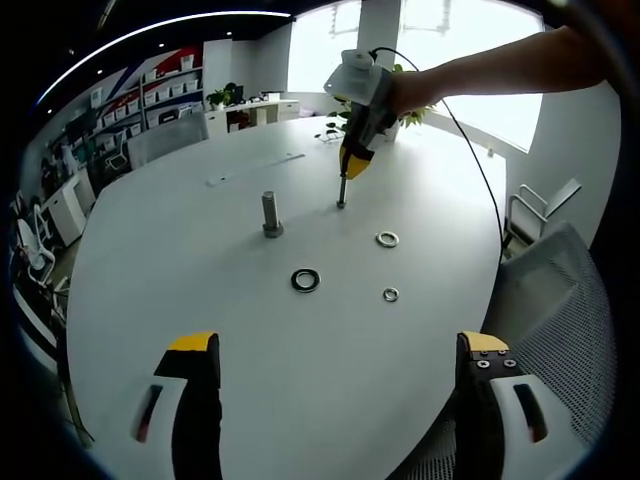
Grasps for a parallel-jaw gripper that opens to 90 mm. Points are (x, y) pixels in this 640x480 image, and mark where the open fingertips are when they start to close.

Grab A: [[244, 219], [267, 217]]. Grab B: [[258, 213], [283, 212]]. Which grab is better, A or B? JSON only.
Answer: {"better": "B", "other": "finger_hits_object"}

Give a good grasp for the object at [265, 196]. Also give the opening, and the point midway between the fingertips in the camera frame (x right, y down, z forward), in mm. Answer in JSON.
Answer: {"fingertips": [[258, 215], [282, 212]], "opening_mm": 33, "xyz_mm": [-86, -44, 286]}

